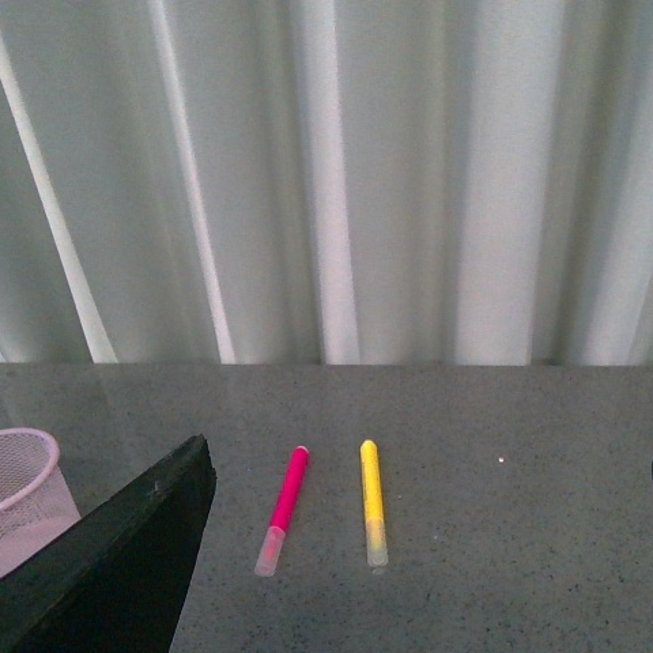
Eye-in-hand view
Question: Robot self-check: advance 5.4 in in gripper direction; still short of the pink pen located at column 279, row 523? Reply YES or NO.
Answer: YES

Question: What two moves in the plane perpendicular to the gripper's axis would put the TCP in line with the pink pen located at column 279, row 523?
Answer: It's 9.2 cm to the left and 28.7 cm down.

